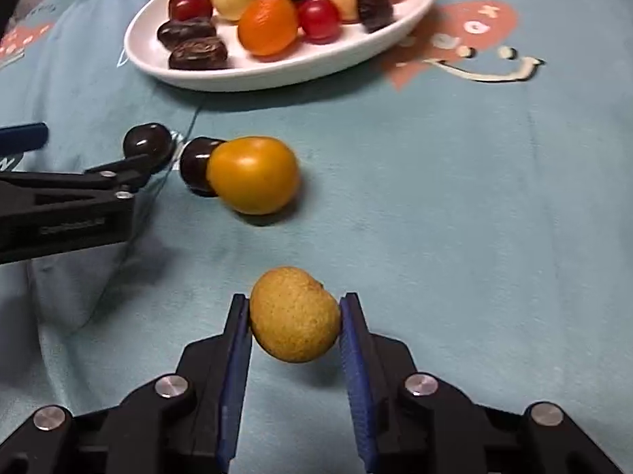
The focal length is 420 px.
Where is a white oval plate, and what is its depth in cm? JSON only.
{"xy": [312, 62], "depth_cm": 22.5}
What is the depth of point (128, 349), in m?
0.168
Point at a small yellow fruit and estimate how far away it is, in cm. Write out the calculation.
Position in the image: (294, 313)
Edge pixels: (257, 281), (327, 351)
Size in pixels = √((327 − 257)² + (351 − 281)²) = 99 px
True size ≈ 2.7 cm
Depth = focal length × true size ÷ size in pixels = 420 × 2.7 ÷ 99 = 11.5 cm
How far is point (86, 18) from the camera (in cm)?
46.4
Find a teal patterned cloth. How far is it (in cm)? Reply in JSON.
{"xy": [506, 230], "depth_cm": 16.6}
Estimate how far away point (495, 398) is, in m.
0.123
